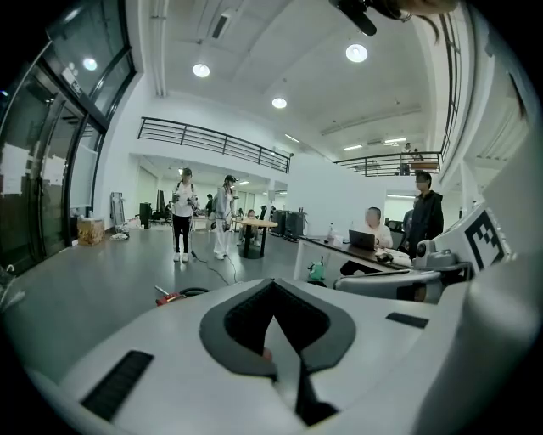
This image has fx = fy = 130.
* **the point at (x=168, y=238) distance from the vacuum at (x=172, y=296):** 3.2 m.
* **the point at (x=210, y=144) distance from lens:** 4.1 m.
* **the vacuum at (x=172, y=296) distance from lens:** 0.6 m.
* **which farther the point at (x=163, y=268) vs the point at (x=283, y=265):** The point at (x=283, y=265).
* **camera depth of the point at (x=256, y=259):** 2.6 m.
* **the point at (x=300, y=161) camera distance:** 5.1 m.
* **est. distance the point at (x=188, y=127) to the point at (x=283, y=265):** 5.4 m.
* **the point at (x=188, y=127) distance from lens:** 3.5 m.
